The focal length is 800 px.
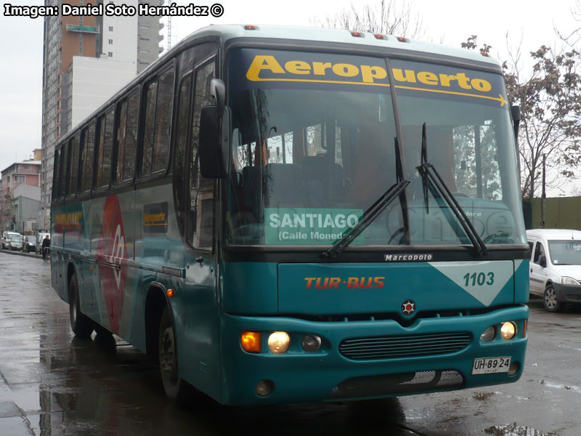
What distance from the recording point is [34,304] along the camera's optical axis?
17.9 m

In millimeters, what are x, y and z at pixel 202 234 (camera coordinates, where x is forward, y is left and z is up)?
(6035, 657, -123)

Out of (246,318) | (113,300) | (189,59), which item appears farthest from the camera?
(113,300)

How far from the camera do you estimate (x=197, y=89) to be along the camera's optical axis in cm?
643

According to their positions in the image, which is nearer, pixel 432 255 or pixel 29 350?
pixel 432 255

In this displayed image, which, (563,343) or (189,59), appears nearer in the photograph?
(189,59)

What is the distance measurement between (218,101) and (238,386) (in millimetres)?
1944

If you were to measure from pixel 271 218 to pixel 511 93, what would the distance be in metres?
27.3

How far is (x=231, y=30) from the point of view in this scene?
231 inches

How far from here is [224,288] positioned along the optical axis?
5.57 metres

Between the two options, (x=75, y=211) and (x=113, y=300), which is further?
(x=75, y=211)

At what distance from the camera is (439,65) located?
20.5 ft

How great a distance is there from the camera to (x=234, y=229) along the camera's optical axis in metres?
5.51

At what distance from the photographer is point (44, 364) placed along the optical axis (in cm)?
964

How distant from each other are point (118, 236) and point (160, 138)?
2006 mm

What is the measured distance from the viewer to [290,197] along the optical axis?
5.50 meters

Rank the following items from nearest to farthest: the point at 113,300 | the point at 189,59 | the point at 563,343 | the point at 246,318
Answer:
the point at 246,318 → the point at 189,59 → the point at 113,300 → the point at 563,343

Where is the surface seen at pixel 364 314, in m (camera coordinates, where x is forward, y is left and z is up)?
(5.59, -0.52, -0.67)

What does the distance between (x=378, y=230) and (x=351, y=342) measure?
80cm

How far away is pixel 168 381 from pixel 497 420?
288cm

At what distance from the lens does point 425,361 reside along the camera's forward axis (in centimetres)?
573

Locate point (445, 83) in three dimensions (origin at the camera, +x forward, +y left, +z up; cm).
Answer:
(618, -119, 103)

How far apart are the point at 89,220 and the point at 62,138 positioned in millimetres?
3897
